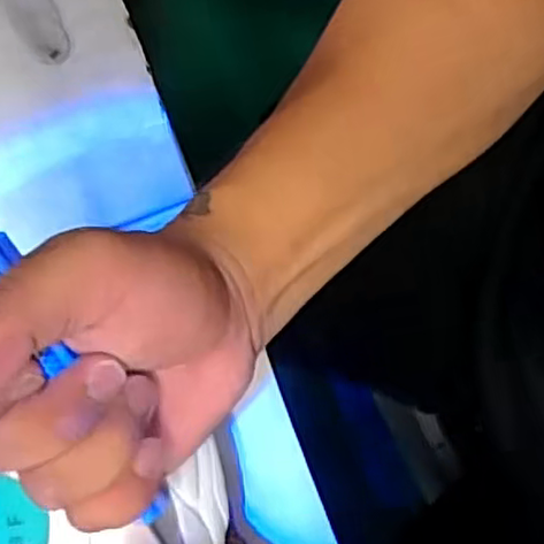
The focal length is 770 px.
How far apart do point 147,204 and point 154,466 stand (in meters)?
0.198

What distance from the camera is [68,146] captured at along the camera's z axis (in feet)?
1.430

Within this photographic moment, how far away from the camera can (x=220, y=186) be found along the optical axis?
0.298 meters

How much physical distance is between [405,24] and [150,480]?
201 millimetres

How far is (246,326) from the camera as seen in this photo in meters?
0.294

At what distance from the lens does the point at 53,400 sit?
241 mm

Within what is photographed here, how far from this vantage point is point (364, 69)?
0.310m

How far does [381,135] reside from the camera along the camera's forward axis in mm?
308

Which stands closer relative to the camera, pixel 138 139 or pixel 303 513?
pixel 303 513

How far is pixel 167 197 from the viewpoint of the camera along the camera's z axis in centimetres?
43.2

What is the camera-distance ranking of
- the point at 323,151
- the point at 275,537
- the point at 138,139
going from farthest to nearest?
the point at 138,139 > the point at 275,537 > the point at 323,151

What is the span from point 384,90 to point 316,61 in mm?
34

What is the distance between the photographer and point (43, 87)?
44.4 centimetres

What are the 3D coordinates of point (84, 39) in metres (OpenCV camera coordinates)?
(-0.111, -0.138, 0.450)

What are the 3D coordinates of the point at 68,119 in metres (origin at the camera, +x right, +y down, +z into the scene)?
(-0.118, -0.089, 0.441)

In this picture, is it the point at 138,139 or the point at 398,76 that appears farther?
the point at 138,139

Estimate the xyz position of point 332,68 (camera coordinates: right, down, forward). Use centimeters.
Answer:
(2.5, -8.3, 31.4)

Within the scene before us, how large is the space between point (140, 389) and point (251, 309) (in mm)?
53

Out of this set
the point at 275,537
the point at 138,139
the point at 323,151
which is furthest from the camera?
the point at 138,139

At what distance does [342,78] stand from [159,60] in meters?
0.975

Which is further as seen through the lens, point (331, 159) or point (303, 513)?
point (303, 513)

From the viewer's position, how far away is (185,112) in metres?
1.263

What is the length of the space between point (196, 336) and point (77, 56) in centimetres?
25.2
